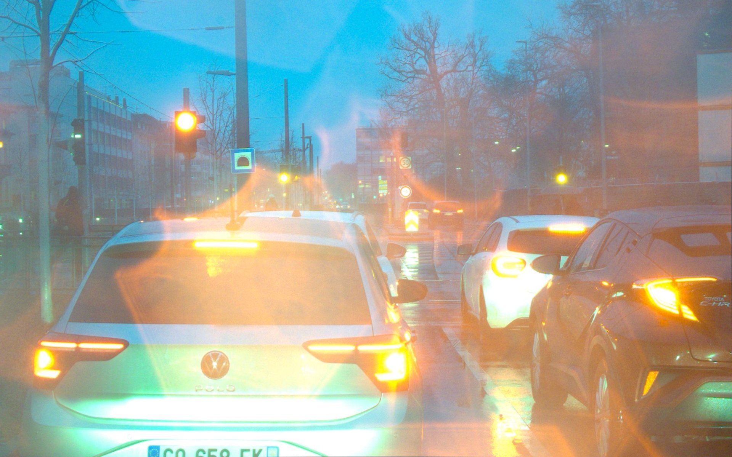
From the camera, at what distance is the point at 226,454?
16.7ft

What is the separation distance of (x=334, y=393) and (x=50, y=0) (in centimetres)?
1031

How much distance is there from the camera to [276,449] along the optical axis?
5096 millimetres

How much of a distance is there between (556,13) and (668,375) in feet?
24.6

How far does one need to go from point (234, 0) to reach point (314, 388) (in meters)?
27.0

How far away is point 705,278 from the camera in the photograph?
6745 mm

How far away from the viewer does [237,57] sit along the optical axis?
3171 cm

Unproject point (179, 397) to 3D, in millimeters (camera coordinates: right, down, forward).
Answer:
(-722, 676, 5135)

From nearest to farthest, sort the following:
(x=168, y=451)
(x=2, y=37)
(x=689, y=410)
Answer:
1. (x=168, y=451)
2. (x=689, y=410)
3. (x=2, y=37)

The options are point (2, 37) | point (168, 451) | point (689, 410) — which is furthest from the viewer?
point (2, 37)

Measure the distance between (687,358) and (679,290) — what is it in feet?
1.17

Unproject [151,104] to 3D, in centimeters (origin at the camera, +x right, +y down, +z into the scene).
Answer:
(-512, -285, 3143)

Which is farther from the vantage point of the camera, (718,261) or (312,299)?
(718,261)

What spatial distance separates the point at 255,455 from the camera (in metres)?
5.09

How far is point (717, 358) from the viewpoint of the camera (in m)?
6.61

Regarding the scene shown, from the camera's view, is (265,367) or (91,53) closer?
(265,367)

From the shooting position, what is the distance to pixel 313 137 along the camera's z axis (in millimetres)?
31811

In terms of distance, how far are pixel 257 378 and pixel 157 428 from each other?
0.44m

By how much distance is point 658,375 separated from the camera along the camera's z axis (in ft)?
22.3

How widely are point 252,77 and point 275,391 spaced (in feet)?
88.5

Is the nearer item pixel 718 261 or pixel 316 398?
pixel 316 398

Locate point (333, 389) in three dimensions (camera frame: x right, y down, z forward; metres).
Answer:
(-0.12, 0.65, 5.17)

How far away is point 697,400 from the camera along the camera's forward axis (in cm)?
663
